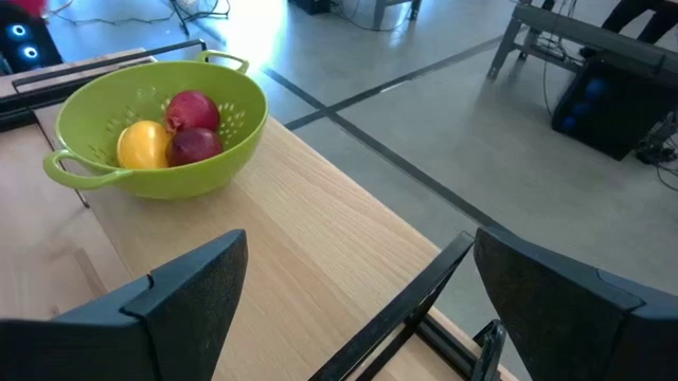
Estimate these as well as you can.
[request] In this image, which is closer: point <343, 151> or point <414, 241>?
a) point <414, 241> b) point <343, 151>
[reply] a
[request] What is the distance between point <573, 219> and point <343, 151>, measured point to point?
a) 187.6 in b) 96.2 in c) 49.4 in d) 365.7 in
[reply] c
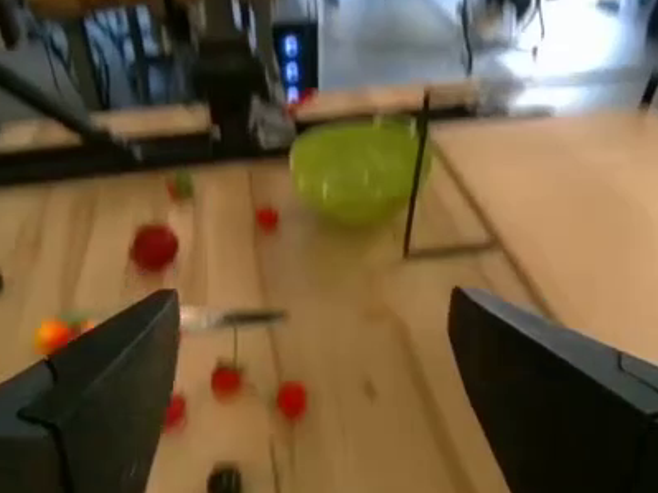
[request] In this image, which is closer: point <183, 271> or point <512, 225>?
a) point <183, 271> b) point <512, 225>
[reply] b
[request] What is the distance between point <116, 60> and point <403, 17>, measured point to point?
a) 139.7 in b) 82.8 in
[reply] b
